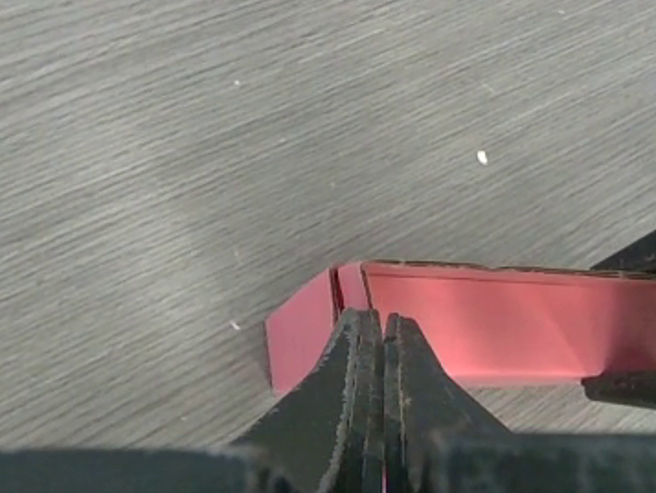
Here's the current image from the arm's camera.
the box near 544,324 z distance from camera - 18 centimeters.
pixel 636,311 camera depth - 18 centimeters.
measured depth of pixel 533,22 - 30 centimeters.
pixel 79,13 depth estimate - 25 centimeters.
